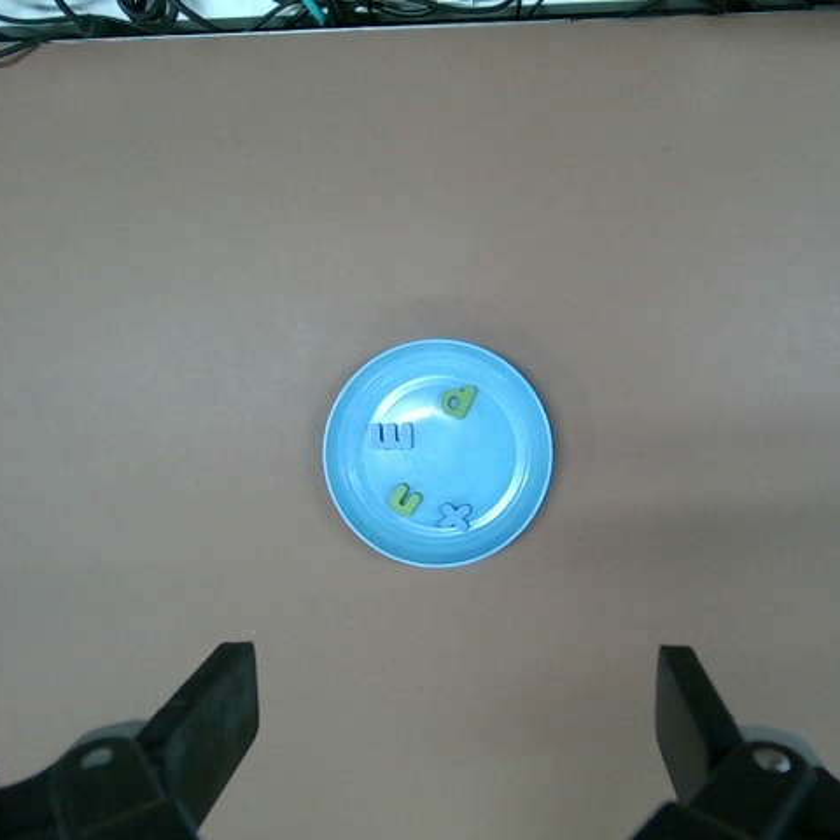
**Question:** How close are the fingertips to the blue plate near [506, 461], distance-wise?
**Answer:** Close to 44.9 cm.

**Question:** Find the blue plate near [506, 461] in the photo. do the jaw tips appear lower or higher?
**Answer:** In the photo, the jaw tips appear lower than the blue plate near [506, 461].

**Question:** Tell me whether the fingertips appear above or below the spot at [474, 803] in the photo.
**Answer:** The fingertips appear above the spot at [474, 803] in the photo.

